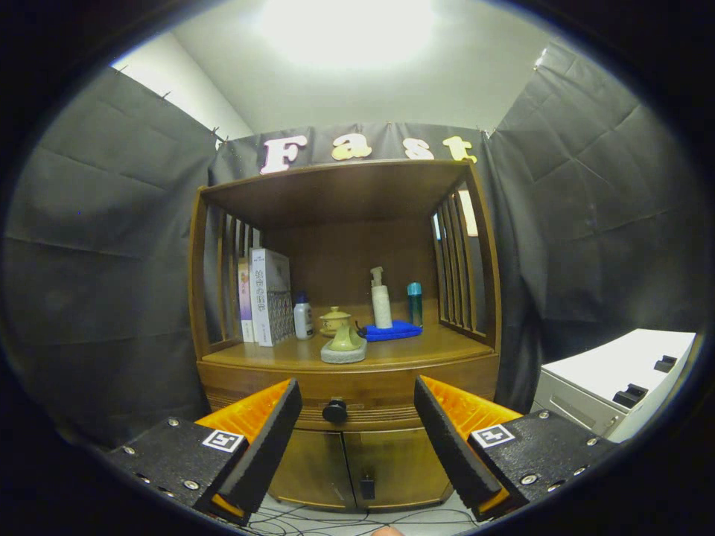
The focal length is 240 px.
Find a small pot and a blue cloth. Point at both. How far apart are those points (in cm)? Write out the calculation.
Small pot: pixel (334, 318), depth: about 58.2 cm
Blue cloth: pixel (404, 330), depth: about 54.0 cm
Offset across the image: about 16.3 cm
Depth offset = 58.2 - 54.0 = 4.2 cm
Straight-line distance = sqrt(offset across the image^2 + depth offset^2) = sqrt(16.3^2 + 4.2^2) = 16.8 cm
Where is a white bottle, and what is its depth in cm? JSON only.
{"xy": [380, 295], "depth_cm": 62.3}
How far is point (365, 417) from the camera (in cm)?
33.7
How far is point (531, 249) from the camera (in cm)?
95.8
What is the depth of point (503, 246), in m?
1.163
